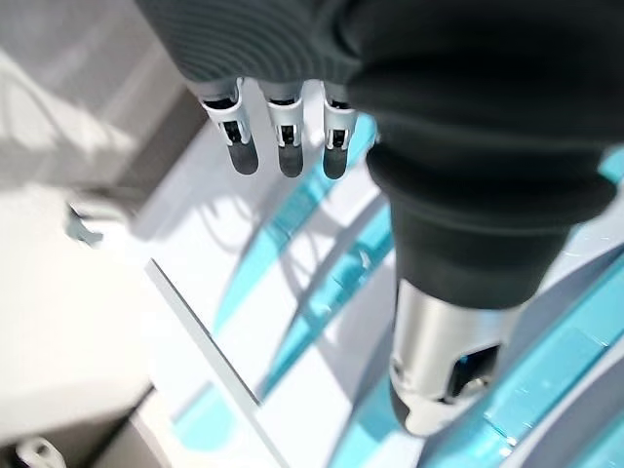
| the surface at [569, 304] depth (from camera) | 23.8 cm |
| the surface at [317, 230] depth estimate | 35.3 cm |
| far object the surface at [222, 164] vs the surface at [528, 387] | the surface at [222, 164] |
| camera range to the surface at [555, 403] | 22.6 cm |
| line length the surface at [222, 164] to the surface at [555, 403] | 47.2 cm |
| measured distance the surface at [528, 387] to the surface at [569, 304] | 7.3 cm |
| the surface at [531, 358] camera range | 23.7 cm |
